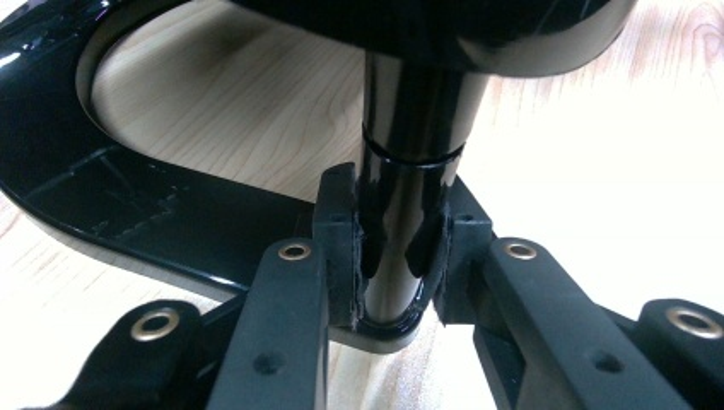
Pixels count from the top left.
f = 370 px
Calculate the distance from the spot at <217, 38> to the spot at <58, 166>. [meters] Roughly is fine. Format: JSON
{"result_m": 0.12}
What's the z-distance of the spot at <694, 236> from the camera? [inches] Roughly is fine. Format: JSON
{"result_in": 6}
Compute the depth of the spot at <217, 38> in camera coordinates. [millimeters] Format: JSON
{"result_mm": 209}
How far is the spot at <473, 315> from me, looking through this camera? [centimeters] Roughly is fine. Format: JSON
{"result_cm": 9}
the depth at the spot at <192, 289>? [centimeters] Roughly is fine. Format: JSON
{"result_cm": 10}
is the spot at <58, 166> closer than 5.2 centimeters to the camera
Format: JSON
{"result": false}
